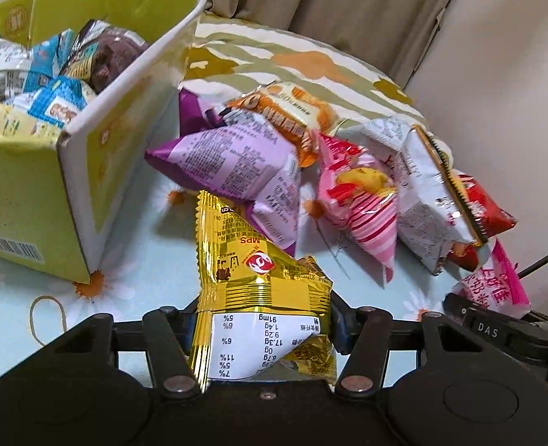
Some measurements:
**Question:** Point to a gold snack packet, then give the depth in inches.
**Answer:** (257,271), 4.8 inches

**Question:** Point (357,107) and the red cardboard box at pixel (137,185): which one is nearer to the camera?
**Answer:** There isn't a red cardboard box in this view.

